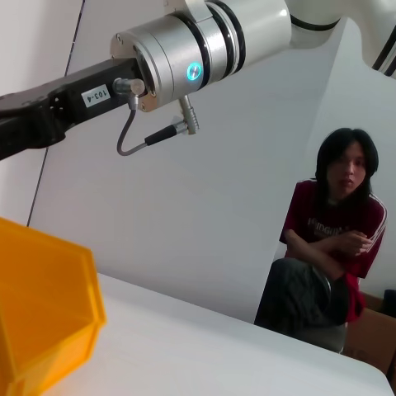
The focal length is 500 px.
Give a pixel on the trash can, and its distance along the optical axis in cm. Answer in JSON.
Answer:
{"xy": [33, 305], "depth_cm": 48.1}

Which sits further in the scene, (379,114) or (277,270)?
(379,114)

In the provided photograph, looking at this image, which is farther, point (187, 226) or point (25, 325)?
point (187, 226)

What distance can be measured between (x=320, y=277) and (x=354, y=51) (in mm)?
1421

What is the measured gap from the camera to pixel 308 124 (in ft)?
2.534

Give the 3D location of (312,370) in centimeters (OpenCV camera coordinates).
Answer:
(14.9, 22.6, 65.4)

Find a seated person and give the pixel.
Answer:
(329, 238)

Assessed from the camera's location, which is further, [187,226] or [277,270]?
[277,270]

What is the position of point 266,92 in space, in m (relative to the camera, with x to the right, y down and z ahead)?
(0.105, -0.164, 0.774)

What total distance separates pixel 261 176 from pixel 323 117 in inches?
80.28

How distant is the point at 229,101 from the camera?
0.783 metres

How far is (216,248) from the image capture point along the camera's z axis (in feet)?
2.631

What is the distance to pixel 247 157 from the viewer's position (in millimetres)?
786

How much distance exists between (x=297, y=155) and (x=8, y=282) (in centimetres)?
46.5

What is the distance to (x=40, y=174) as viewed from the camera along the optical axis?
32.75 inches

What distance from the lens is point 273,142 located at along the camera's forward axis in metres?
0.780

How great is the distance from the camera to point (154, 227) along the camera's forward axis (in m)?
0.811

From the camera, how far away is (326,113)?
8.846ft
